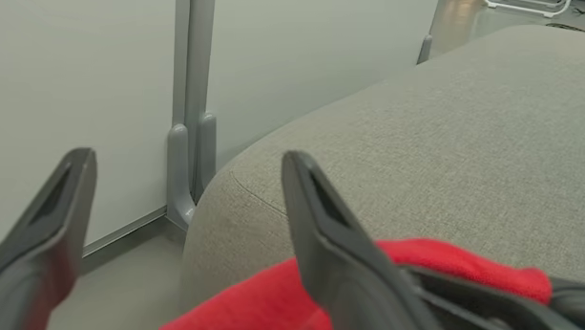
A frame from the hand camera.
1. the depth at the spot at pixel (319, 38)?
About 1000 millimetres
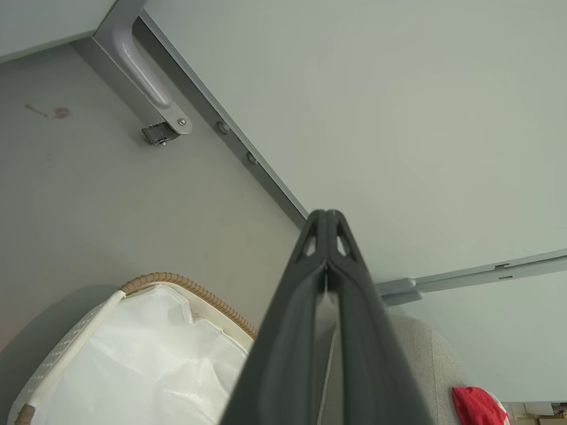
2. the depth at the spot at pixel (481, 189)?
About 580 millimetres
